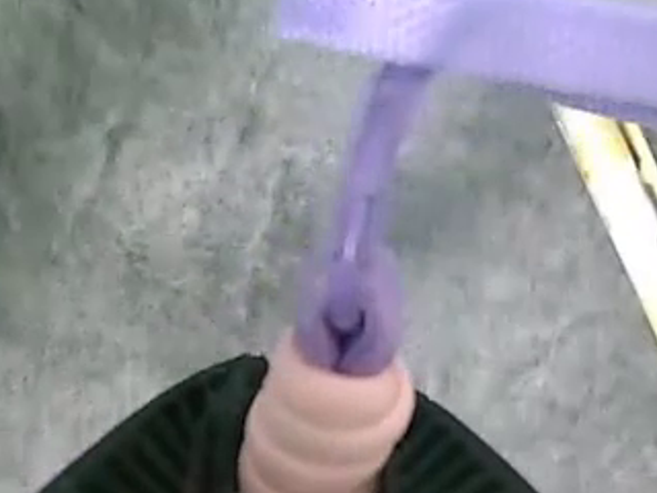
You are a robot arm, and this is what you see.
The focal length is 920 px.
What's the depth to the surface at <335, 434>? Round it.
10 centimeters.
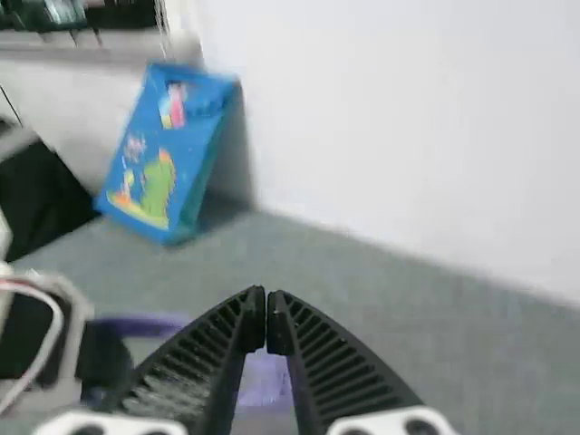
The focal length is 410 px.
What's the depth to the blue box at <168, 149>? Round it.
63 centimeters.
